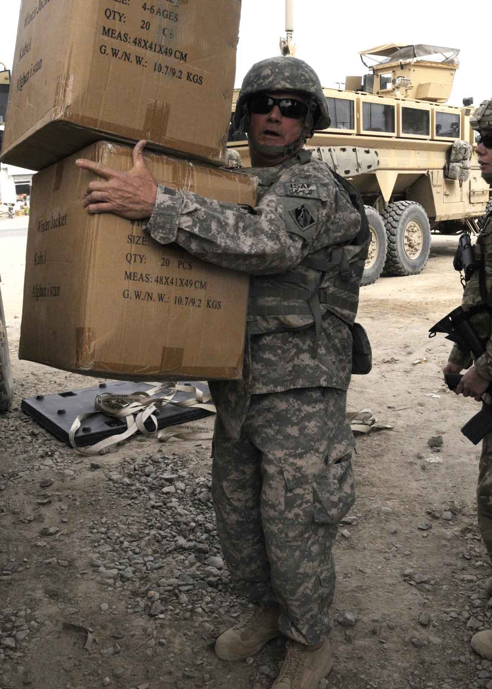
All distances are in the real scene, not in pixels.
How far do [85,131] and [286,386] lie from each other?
0.84 m

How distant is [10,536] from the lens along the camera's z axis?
2.90 meters

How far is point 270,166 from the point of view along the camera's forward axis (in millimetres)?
2057

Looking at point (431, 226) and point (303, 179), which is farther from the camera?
point (431, 226)

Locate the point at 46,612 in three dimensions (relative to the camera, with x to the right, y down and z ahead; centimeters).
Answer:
(-67, 90, 238)

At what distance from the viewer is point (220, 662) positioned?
2.20m

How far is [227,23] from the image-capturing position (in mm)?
1718

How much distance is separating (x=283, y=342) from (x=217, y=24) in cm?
84

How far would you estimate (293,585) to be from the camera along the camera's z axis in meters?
1.95

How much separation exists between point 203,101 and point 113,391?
2956 millimetres

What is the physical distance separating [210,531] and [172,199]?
1742mm

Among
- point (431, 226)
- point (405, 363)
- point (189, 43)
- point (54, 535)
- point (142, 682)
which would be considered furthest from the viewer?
point (431, 226)

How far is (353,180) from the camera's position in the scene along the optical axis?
32.5 ft

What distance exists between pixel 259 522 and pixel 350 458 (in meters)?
0.35

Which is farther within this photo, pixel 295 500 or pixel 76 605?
pixel 76 605

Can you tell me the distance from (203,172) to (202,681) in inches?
57.8

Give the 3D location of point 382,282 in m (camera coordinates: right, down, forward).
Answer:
(1.95, -0.89, 10.01)

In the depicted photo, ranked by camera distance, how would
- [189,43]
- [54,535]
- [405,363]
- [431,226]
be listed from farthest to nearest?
[431,226] > [405,363] > [54,535] > [189,43]

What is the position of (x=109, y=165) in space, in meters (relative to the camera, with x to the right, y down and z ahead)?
(-0.31, -0.41, 1.59)

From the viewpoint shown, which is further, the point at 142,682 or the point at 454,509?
the point at 454,509

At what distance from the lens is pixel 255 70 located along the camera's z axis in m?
2.02

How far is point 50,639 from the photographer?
7.37ft

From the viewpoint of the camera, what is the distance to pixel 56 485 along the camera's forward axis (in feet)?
11.1
